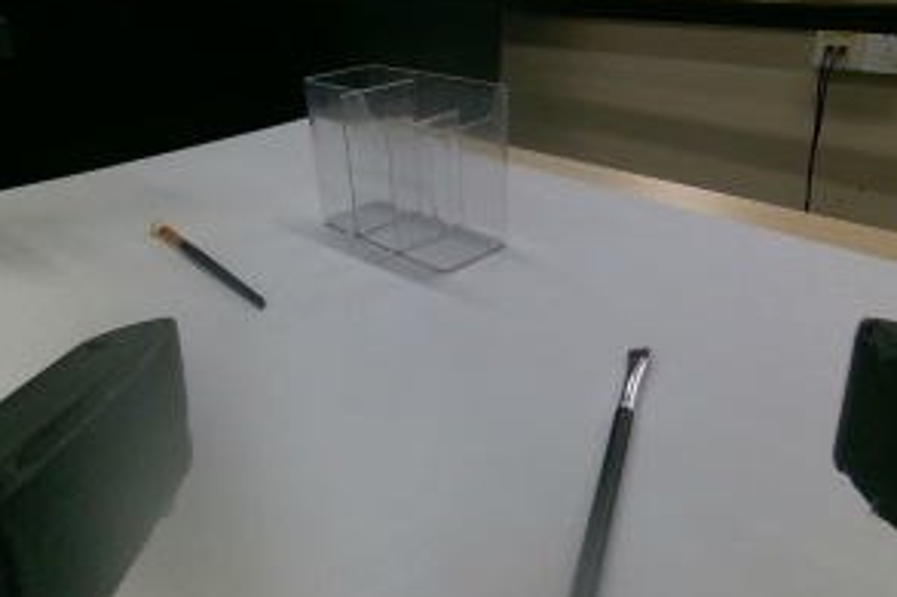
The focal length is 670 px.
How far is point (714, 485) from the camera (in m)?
0.234
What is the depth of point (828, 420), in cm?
26.2
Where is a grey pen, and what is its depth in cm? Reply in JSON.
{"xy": [638, 362], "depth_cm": 29.9}
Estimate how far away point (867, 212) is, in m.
1.368
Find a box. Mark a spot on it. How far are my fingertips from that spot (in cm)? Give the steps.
Where the fingertips would meet: pixel (501, 335), depth ~ 11.2 cm
Box: pixel (408, 154), depth ~ 37.3 cm
Ahead = object depth - fingertip depth = 37.3 - 11.2 = 26.1 cm
Right of the fingertips ~ -3.1 cm
Down from the fingertips ~ -8.6 cm
Distance = sqrt(ahead**2 + right**2 + down**2) = sqrt(26.1**2 + (-3.1)**2 + (-8.6)**2) = 27.7 cm
